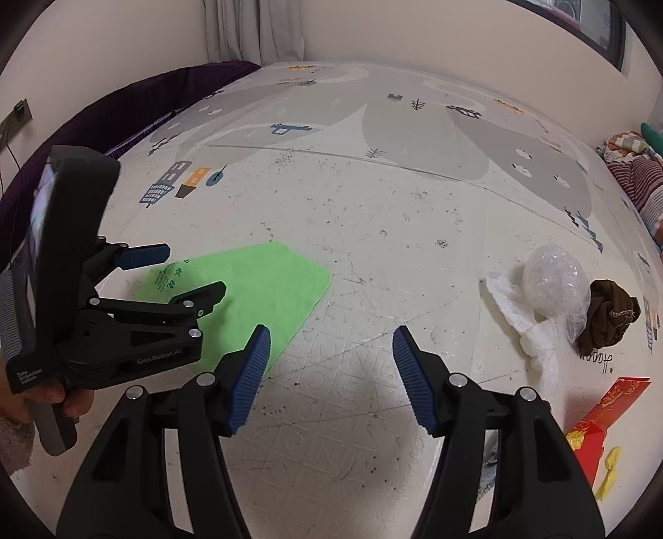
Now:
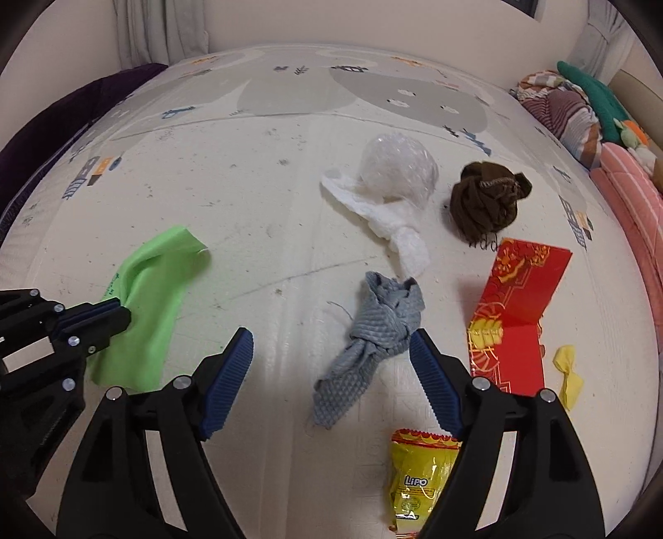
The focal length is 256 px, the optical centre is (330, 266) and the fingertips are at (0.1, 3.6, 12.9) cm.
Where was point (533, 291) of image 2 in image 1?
[616, 410]
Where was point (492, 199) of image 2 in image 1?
[614, 327]
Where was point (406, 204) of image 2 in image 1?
[553, 324]
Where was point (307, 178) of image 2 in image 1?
[467, 270]
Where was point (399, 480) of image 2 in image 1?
out of view
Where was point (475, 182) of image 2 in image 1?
[606, 309]
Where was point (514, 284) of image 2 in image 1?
[608, 407]
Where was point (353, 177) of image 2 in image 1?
[507, 277]
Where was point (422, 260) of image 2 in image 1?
[554, 381]
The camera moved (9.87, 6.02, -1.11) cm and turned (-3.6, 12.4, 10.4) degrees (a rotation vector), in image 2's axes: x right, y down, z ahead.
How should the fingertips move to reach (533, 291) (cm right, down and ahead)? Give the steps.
Same point in image 1: (616, 410)
Lens distortion: too large to triangulate
Estimated depth ≈ 16.2 cm
Right of the camera ≈ 16.9 cm
Down from the camera ≈ 2.1 cm
Offset = (right, down, depth) − fingertips = (16.9, 2.1, 16.2) − (0.1, 3.6, 12.9) = (16.8, -1.5, 3.3) cm
Between the fingers? no
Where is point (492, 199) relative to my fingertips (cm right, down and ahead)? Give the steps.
Same point in image 1: (614, 327)
Lens distortion: too large to triangulate
Estimated depth ≈ 18.7 cm
Right of the camera ≈ 14.2 cm
Down from the camera ≈ -5.9 cm
Offset = (right, down, depth) − fingertips = (14.2, -5.9, 18.7) − (0.1, 3.6, 12.9) = (14.1, -9.5, 5.8) cm
Between the fingers? no
